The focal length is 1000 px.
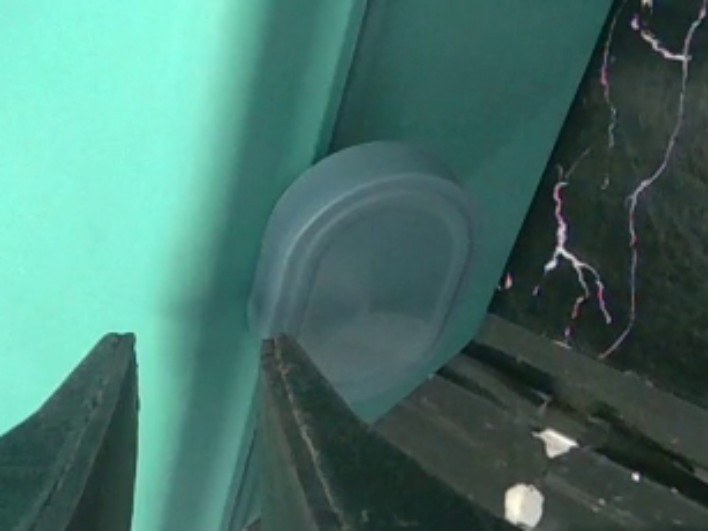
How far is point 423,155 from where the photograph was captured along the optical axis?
16.1 centimetres

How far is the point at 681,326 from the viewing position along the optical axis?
0.924ft

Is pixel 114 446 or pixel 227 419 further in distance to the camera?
pixel 227 419

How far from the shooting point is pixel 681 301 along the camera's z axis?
27.9 centimetres

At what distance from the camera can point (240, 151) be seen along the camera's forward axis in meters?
0.148

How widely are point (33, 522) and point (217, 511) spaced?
12.6 centimetres

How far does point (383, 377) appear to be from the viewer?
0.183 metres

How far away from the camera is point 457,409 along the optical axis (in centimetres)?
34.2

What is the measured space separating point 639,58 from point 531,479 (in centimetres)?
14.1

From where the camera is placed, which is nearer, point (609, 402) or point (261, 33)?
point (261, 33)

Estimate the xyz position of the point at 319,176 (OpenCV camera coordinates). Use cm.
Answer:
(-0.6, -1.4, 15.6)

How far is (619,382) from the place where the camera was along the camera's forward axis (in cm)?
30.0

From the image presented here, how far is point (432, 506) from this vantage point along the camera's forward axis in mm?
86

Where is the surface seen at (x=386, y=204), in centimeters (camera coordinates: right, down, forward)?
(0.4, -1.0, 15.6)

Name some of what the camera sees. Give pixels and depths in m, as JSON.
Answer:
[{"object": "translucent latch", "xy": [367, 264], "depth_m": 0.163}]

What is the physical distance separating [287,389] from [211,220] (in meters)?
0.043

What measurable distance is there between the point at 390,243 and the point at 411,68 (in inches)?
1.25
